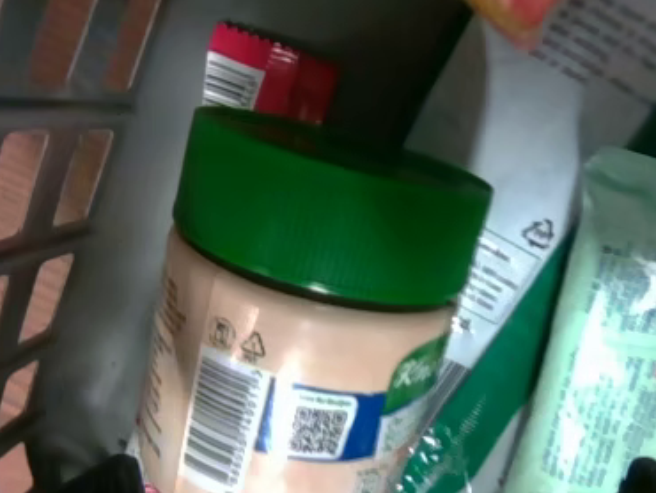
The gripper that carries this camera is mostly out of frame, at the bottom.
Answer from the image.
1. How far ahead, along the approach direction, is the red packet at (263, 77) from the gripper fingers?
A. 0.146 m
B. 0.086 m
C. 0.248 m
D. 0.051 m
B
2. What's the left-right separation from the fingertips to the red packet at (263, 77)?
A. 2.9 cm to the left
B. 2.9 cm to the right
A
